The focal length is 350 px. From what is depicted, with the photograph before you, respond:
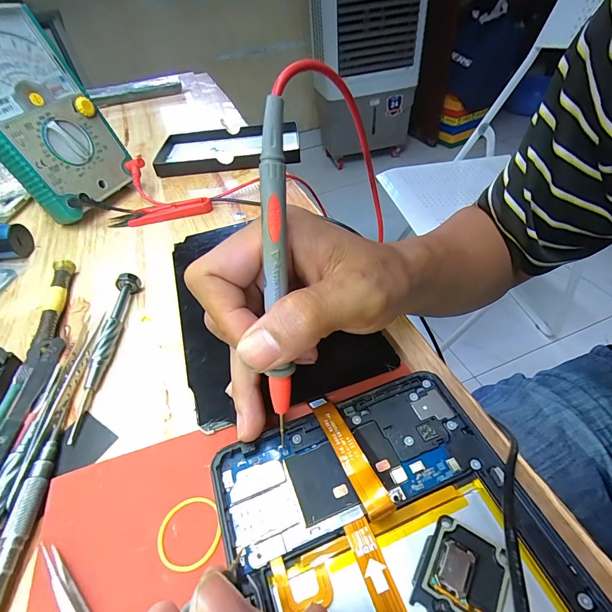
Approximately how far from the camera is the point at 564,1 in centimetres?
83.0

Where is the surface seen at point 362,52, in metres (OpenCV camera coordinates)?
(0.260, -1.168, 1.618)

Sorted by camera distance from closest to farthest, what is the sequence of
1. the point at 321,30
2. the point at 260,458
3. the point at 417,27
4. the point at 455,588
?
the point at 455,588
the point at 260,458
the point at 417,27
the point at 321,30

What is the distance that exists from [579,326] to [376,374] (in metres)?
1.273

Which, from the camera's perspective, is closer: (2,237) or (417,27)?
(2,237)

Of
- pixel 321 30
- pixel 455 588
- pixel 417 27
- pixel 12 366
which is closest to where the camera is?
pixel 455 588

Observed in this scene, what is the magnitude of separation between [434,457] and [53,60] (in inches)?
18.24

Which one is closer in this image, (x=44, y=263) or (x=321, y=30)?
(x=44, y=263)

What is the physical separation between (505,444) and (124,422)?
8.13 inches

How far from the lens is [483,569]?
13.1 centimetres

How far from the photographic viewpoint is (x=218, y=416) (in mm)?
186

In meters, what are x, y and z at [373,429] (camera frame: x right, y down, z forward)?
(0.033, 0.061, 0.174)

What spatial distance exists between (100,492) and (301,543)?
10.0 centimetres

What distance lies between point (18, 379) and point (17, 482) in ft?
0.230

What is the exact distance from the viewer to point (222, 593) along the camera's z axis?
9.7 centimetres

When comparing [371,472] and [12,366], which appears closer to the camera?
[371,472]

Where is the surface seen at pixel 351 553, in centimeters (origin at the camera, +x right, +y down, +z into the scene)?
(1.8, 9.9, 14.0)

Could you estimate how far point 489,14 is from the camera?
1845 millimetres

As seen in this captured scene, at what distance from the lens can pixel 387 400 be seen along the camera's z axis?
0.183 metres

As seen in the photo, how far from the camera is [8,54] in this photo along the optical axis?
12.24 inches

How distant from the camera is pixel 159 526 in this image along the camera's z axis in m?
0.155

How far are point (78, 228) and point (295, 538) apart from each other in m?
0.354

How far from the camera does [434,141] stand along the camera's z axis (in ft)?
7.401
